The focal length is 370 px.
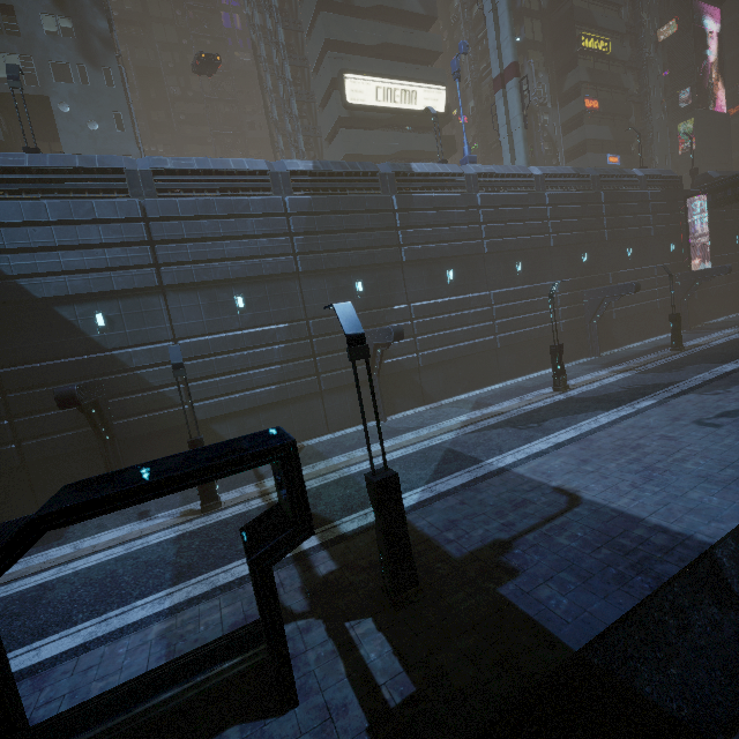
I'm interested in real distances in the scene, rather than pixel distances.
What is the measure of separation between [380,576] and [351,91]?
35.8 m

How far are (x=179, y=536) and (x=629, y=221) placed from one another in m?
35.8

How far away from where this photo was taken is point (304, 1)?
32.1m

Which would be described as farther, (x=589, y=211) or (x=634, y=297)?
(x=634, y=297)

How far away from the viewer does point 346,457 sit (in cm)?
1520

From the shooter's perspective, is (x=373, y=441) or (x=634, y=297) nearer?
(x=373, y=441)

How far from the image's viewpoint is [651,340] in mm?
30141

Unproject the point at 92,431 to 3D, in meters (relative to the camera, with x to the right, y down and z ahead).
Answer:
(-11.10, 2.48, 14.84)

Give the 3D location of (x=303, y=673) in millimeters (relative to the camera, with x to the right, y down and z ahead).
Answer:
(-1041, 4770, 5793)

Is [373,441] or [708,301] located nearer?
[373,441]

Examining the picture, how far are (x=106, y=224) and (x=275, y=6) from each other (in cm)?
3120

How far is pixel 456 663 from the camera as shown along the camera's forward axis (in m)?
5.52

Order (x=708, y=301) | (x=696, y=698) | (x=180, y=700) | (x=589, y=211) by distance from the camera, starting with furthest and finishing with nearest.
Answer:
(x=708, y=301) > (x=589, y=211) > (x=696, y=698) > (x=180, y=700)

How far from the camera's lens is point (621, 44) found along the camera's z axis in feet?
142

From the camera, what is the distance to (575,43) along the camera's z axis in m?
39.7

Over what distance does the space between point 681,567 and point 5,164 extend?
76.9ft

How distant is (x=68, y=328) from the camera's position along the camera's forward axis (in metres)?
14.6

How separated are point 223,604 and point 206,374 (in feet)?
35.6

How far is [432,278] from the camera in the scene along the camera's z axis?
853 inches

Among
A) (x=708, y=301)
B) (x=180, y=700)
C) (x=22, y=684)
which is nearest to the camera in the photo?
(x=180, y=700)

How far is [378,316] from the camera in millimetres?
20031

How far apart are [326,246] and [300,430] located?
9.36m

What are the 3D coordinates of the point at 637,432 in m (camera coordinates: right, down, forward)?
(9.16, 2.15, 12.61)
